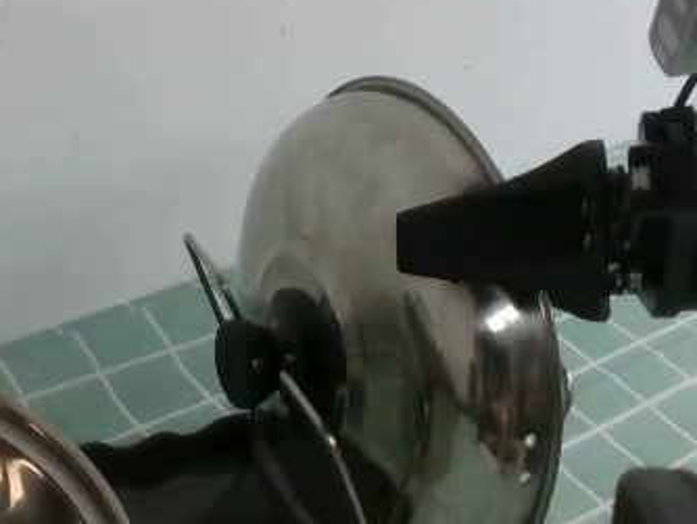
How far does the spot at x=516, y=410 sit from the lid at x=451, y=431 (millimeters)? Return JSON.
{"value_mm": 27}
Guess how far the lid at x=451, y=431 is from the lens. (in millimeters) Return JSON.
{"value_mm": 442}
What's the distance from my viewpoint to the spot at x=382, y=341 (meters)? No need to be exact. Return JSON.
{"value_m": 0.46}
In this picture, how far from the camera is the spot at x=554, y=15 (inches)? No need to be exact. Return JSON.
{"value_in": 32}
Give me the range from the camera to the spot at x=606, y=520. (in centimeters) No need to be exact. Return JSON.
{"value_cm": 68}
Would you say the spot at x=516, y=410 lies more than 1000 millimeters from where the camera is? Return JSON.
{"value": false}
